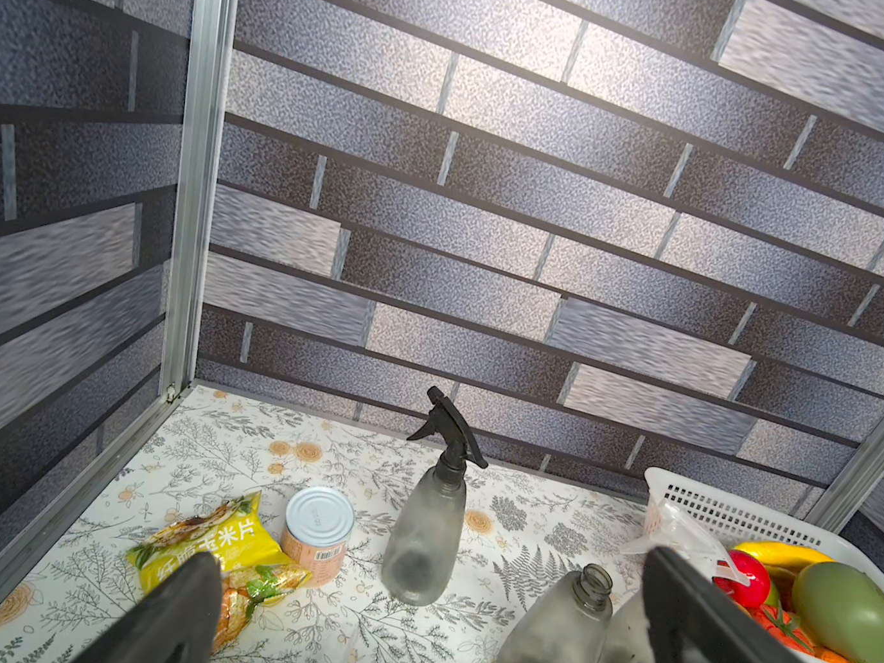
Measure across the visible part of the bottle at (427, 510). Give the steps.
Real size ≈ 21.0 cm
Opposite edges: (399, 600), (459, 413)
Apparent size = √((459 - 399)² + (600 - 413)²) = 196 px
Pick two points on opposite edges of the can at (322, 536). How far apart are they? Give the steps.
Real size ≈ 6.4 cm
Opposite edges: (283, 532), (347, 539)
Apparent size = √((347 - 283)² + (539 - 532)²) = 64 px
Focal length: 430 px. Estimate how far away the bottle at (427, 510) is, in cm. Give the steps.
Distance from the camera = focal length × real size / apparent size = 430 × 21.0 / 196 = 46.1 cm
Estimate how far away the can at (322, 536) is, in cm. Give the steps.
Distance from the camera = focal length × real size / apparent size = 430 × 6.4 / 64 = 43.0 cm
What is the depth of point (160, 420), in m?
0.614
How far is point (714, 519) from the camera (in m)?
0.685
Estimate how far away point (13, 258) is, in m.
0.357
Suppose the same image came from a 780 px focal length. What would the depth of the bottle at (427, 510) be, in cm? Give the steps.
Distance from the camera = focal length × real size / apparent size = 780 × 21.0 / 196 = 83.6 cm
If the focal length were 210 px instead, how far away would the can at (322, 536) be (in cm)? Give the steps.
Distance from the camera = focal length × real size / apparent size = 210 × 6.4 / 64 = 21.0 cm
